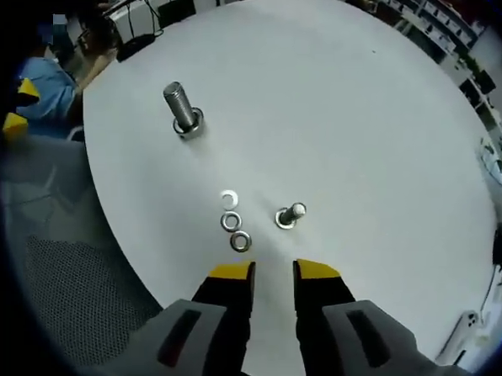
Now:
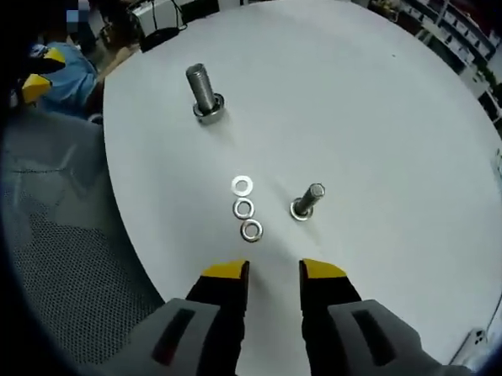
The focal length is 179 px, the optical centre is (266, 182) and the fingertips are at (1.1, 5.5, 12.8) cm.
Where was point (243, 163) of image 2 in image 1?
[227, 177]
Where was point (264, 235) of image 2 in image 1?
[253, 245]
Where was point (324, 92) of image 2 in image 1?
[303, 96]
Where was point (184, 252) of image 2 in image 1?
[179, 263]
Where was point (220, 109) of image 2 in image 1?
[200, 124]
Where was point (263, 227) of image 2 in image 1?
[251, 237]
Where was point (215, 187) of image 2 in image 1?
[201, 200]
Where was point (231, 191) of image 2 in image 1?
[217, 205]
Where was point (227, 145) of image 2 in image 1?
[210, 160]
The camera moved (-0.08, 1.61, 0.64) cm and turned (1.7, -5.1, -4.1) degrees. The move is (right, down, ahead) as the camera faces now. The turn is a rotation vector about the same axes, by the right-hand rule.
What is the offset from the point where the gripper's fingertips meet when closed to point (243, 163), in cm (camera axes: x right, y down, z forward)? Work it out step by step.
Same point in image 1: (227, 177)
Lens distortion: small
Without the rotation = (227, 177) rotated by (-1.7, 5.1, 4.1) degrees = (244, 180)
Parallax in y = 180 − 163 = 17 px
Pixels from centre = 180 − 182 = -2 px
Depth = (focal length × move down − pixels from centre × move ahead) / parallax = (179 × 1.61 − (-2) × 0.64) / 17 = (288.19 − (-1.28)) / 17 = 289.47 / 17 = 17.0 cm
Right of the camera = (x − centre x) × depth / focal length = (243 − 266) × 17.0 / 179 = -2.2 cm
Down from the camera = (y − centre y) × depth / focal length = (163 − 182) × 17.0 / 179 = -1.8 cm
From the fingertips = (right, down, depth) − fingertips = (-2.2, -1.8, 17.0) − (1.1, 5.5, 12.8) = (-3.3, -7.3, 4.2) cm
Between the fingers? no
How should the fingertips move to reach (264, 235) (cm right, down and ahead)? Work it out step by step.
Same point in image 1: (253, 245)
Lens distortion: too large to triangulate
Estimated depth ≈ 14.6 cm
Right of the camera ≈ -0.2 cm
Down from the camera ≈ 4.6 cm
From the fingertips = (right, down, depth) − fingertips = (-0.2, 4.6, 14.6) − (1.1, 5.5, 12.8) = (-1.3, -0.9, 1.8) cm
Between the fingers? no
